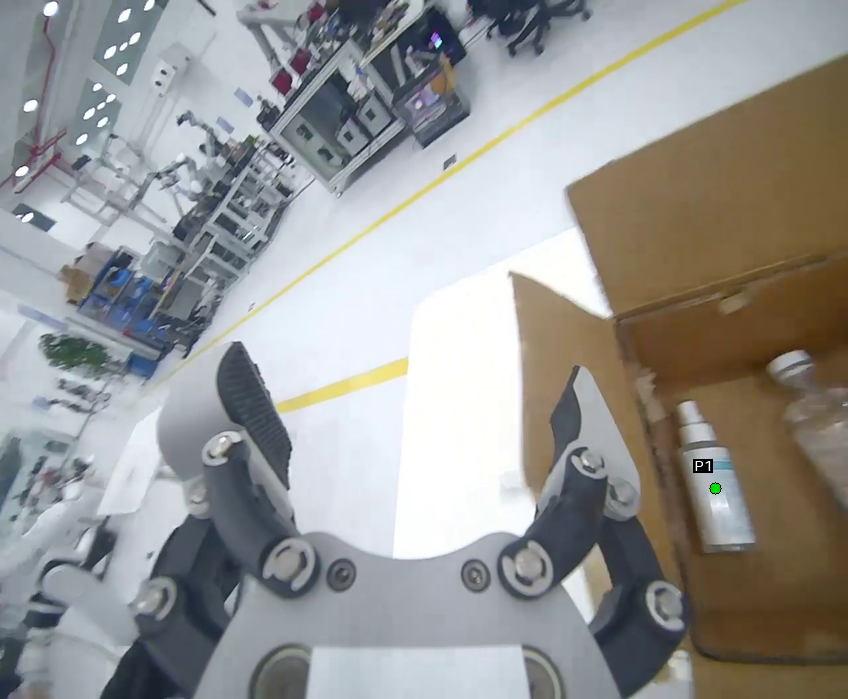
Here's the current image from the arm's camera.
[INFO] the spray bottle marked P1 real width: 4.1 centimetres.
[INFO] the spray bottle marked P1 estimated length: 14.2 centimetres.
